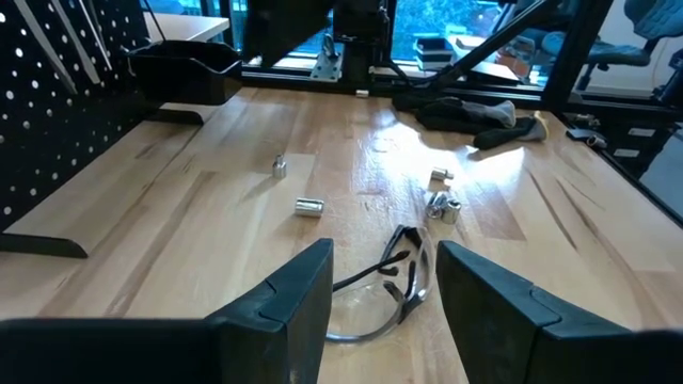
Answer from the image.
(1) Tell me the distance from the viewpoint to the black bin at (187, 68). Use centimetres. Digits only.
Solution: 38.3
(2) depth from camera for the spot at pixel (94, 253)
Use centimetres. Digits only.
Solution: 28.9
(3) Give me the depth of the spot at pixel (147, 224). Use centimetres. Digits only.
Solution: 32.2
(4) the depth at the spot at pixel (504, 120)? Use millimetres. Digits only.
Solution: 531
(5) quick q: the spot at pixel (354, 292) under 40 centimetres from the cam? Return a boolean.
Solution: true
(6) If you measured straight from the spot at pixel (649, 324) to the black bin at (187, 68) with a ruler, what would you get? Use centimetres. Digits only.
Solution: 49.6
